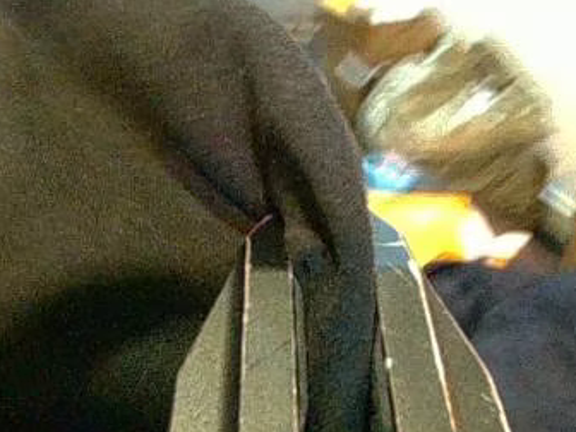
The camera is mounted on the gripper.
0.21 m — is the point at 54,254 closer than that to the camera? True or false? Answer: true
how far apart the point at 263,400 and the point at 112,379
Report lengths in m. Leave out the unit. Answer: 0.048
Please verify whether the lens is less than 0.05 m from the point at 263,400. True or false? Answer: false
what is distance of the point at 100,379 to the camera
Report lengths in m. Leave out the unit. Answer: 0.110
